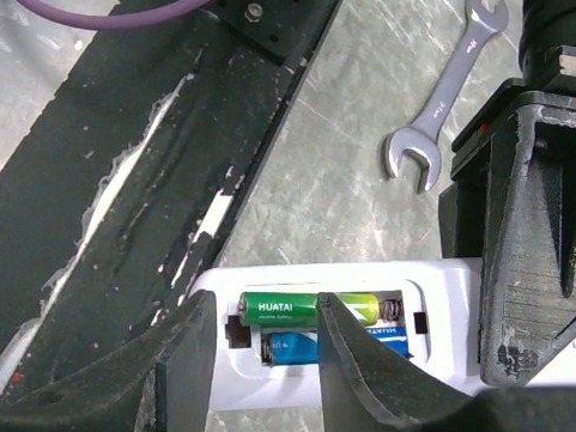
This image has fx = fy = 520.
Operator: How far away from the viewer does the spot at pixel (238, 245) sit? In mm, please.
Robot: Around 317 mm.
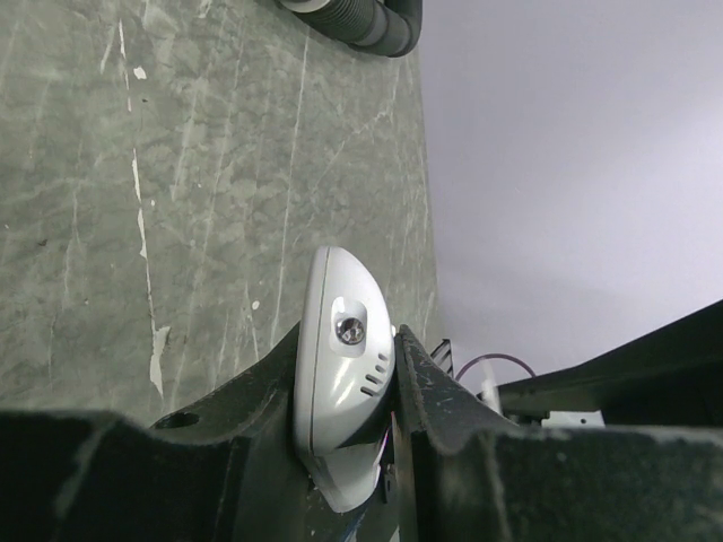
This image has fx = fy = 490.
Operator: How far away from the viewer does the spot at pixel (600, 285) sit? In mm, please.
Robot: Around 726 mm.
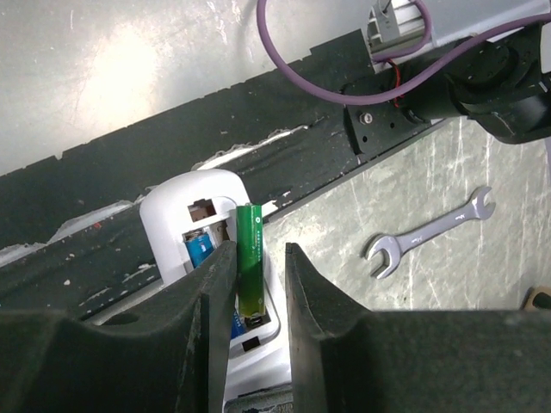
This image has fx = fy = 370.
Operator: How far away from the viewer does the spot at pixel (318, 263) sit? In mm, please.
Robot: Around 377 mm.
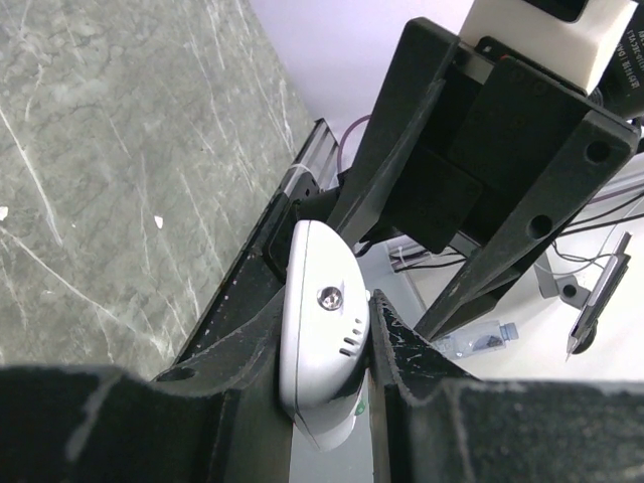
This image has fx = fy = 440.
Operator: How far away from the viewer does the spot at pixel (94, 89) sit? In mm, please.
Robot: Around 321 mm.
